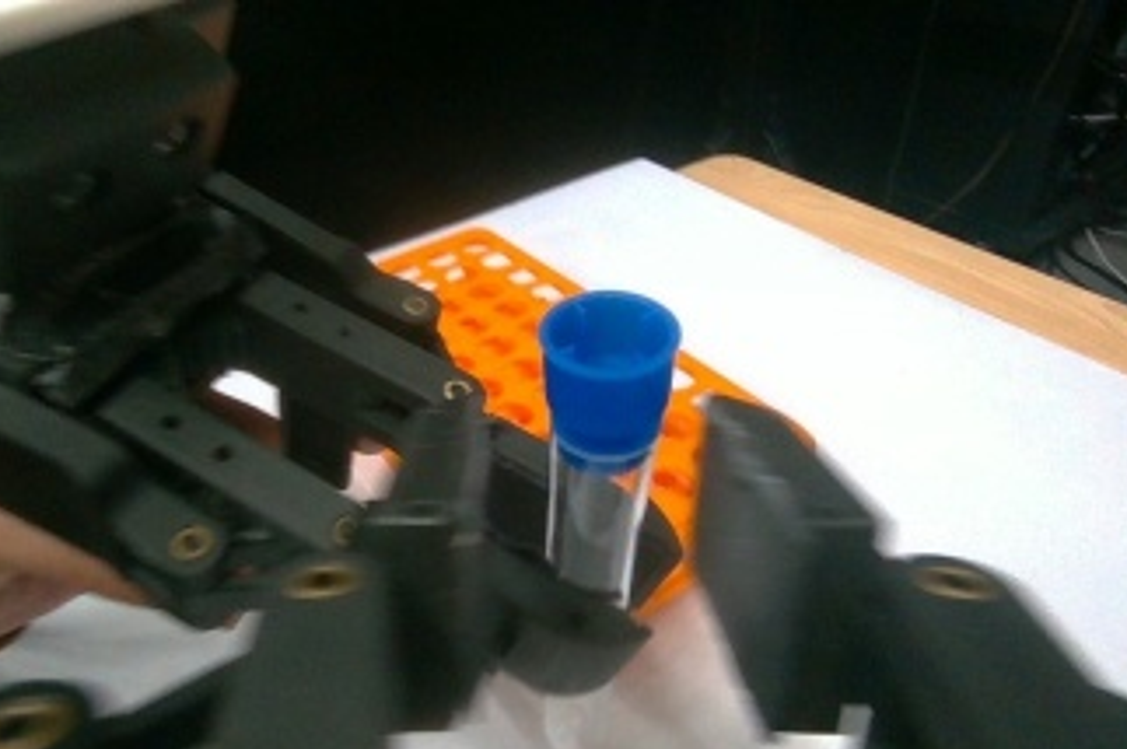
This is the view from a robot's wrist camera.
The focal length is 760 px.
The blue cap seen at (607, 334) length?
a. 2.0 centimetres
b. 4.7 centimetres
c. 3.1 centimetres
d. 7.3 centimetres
a
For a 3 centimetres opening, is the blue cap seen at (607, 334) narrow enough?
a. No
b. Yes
b
